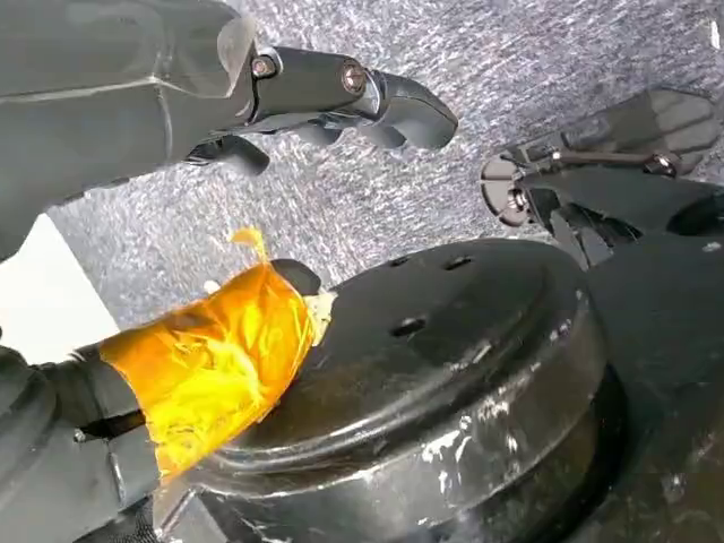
Estimate the real-world distance between the spot at (415, 343) and the spot at (510, 381). In inches, please. Format: JSON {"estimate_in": 0.8}
The spot at (696, 329) is it farther from camera than the spot at (195, 515)? Format: JSON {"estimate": true}
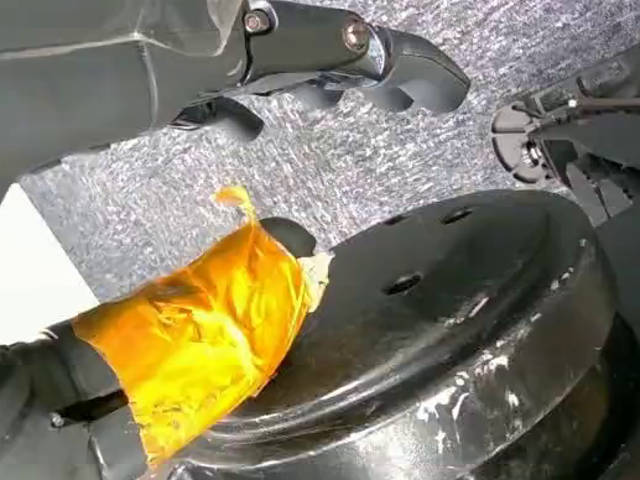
Estimate the real-world distance between the spot at (423, 433) and the spot at (378, 444). In inches, please. Format: JSON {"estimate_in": 0.3}
The spot at (483, 48) is it farther from camera than the spot at (594, 327)? Format: JSON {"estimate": true}
